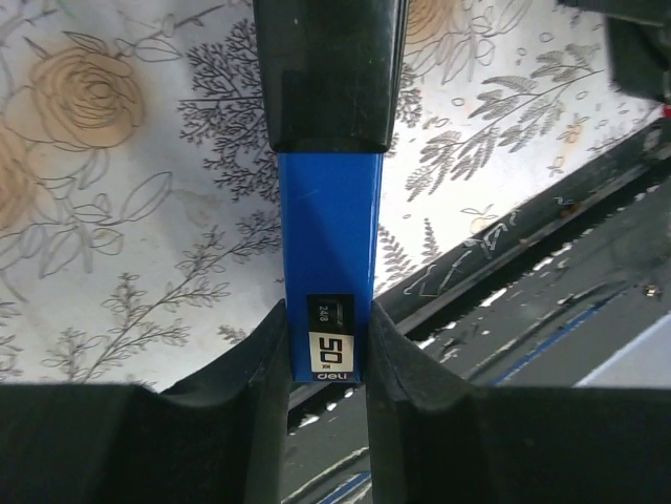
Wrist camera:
- the point at column 360, row 449 distance to camera: 22.0cm
- viewer distance to the point at column 527, row 321: 23.5cm
- 3D dist the point at column 92, row 71 to the point at column 384, row 190: 10.3cm
- the point at column 246, row 107 camera depth: 12.9cm
- far object the point at column 92, row 71 vs the point at column 534, row 253: the point at column 534, row 253
- camera-to-point at column 384, row 190 distance: 16.2cm
